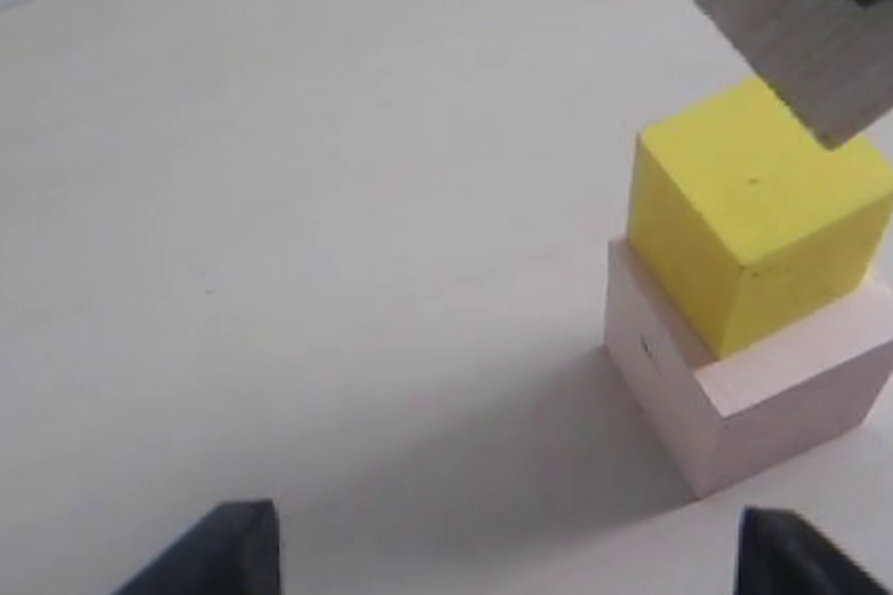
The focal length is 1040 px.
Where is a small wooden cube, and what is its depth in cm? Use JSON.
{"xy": [733, 416], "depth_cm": 35.3}
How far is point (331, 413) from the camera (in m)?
0.45
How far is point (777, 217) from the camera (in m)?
0.32
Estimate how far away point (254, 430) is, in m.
0.44
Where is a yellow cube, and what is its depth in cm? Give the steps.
Pixel: (756, 225)
Edges: (646, 264), (868, 144)
Size in the image = √((868 - 646)² + (264 - 144)²) = 252 px
Actual size ≈ 8.4 cm
Distance from the camera = focal length · actual size / size in the image = 1040 · 8.4 / 252 = 34.7 cm
